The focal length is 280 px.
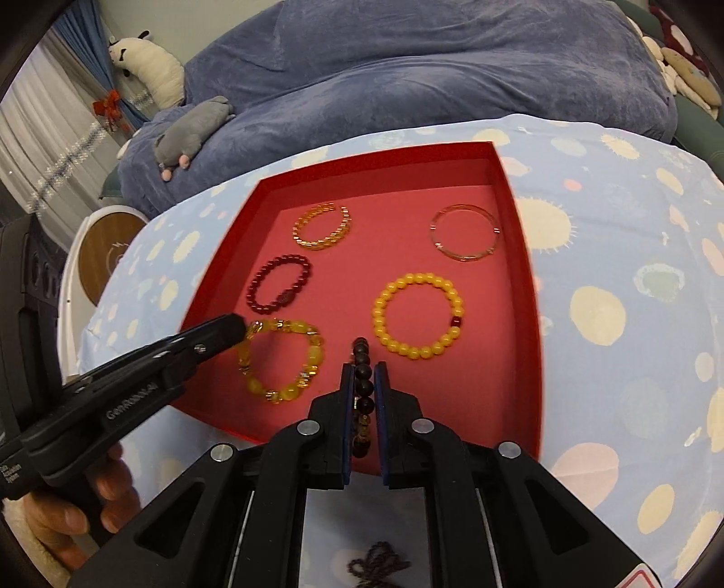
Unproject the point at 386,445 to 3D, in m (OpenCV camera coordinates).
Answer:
(0.006, 0.039, 0.071)

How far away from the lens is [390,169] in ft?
0.782

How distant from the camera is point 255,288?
250 millimetres

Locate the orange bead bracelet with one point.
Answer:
(419, 315)

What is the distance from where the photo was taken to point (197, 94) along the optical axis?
3.326 feet

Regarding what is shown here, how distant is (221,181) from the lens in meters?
0.840

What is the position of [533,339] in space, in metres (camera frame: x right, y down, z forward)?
(0.080, 0.016, 0.114)

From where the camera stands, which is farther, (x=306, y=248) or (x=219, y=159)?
(x=219, y=159)

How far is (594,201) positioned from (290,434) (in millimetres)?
292

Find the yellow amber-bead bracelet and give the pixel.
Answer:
(283, 358)

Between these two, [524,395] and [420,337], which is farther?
[420,337]

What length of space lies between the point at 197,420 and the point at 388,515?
0.175 meters

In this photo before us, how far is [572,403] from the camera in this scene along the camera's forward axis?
0.123 m

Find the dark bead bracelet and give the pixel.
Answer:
[362, 362]

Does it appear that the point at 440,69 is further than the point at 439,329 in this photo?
Yes

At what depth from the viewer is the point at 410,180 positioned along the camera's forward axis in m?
0.244

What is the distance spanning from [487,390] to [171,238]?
1.727ft

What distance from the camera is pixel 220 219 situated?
36.6 cm

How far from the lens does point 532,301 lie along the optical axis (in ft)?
0.384

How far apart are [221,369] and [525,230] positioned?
27.8 centimetres

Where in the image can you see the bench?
(634,253)
